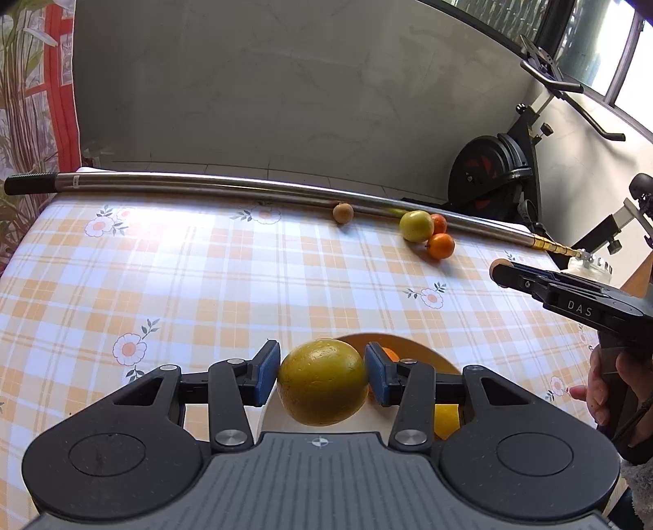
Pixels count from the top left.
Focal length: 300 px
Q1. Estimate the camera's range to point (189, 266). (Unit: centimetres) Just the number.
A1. 29.0

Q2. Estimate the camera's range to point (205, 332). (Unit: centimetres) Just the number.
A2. 24.6

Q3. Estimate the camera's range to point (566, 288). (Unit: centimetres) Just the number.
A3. 16.7

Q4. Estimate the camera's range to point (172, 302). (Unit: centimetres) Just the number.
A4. 25.7

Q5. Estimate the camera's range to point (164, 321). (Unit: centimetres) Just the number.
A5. 24.3

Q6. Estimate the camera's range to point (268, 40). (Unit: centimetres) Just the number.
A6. 93.6

